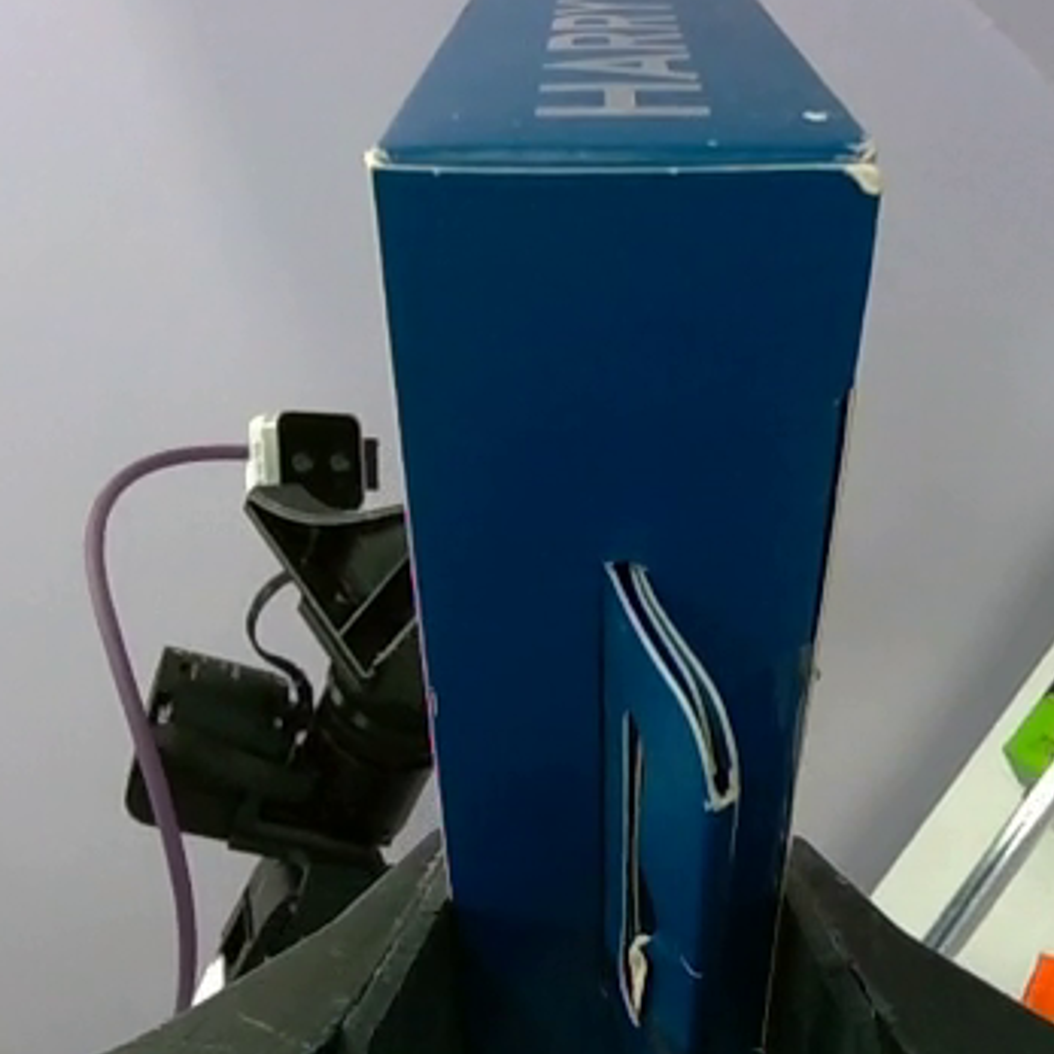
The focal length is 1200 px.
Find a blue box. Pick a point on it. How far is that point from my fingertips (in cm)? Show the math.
Where the fingertips would meet: pixel (599, 827), depth ≈ 14.9 cm
Blue box: pixel (624, 192), depth ≈ 7.7 cm
Forward = object depth − fingertip depth = 7.7 − 14.9 = -7.2 cm
Right of the fingertips ≈ 0.3 cm
Down from the fingertips ≈ -5.0 cm
Distance = √(forward² + right² + down²) = √((-7.2)² + 0.3² + (-5.0)²) = 8.8 cm
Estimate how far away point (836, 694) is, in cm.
91.0
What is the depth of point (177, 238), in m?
0.69
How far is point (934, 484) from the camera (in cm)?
89.2
